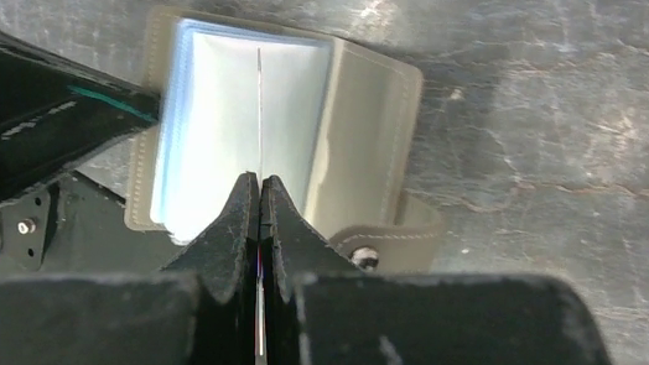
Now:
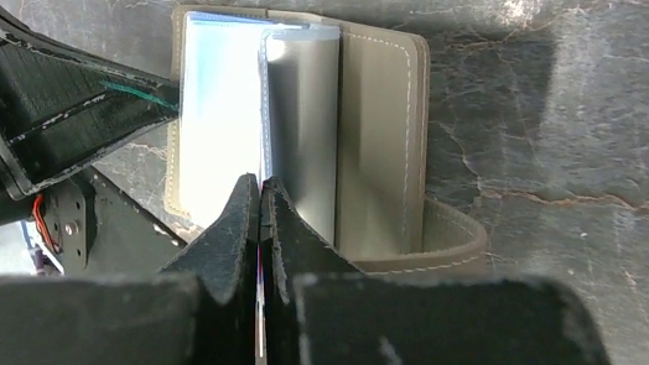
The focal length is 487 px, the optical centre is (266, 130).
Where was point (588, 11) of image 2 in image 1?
[616, 56]
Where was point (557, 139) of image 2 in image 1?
[583, 145]
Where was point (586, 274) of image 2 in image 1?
[595, 242]
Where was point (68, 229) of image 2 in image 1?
[23, 227]
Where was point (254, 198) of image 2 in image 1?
on the gripper
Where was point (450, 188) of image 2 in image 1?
[491, 181]
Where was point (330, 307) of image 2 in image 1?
on the gripper
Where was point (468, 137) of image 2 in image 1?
[512, 142]
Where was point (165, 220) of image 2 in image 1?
hidden
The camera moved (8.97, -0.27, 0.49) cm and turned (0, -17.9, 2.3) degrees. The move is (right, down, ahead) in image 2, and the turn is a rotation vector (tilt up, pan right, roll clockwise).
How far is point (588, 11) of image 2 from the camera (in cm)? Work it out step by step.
Match in image 1: (616, 56)
Lens distortion: small
With the camera's turn undone = (616, 56) rotated by (0, 17.9, -2.3) degrees = (921, 6)
Parallax in x = 921 - 588 = 333 px
Pixels from centre = 921 - 266 = 655 px
Depth = (focal length * move right - pixels from centre * move ahead) / parallax = (487 * 8.97 - 655 * 0.49) / 333 = (4368.39 - 320.95) / 333 = 4047.44 / 333 = 12.2 cm
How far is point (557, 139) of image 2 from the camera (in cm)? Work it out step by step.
Match in image 1: (583, 145)
Lens distortion: small
With the camera's turn undone = (583, 145) rotated by (0, 17.9, -2.3) degrees = (867, 129)
Parallax in x = 867 - 557 = 310 px
Pixels from centre = 867 - 266 = 601 px
Depth = (focal length * move right - pixels from centre * move ahead) / parallax = (487 * 8.97 - 601 * 0.49) / 310 = (4368.39 - 294.49) / 310 = 4073.9 / 310 = 13.1 cm
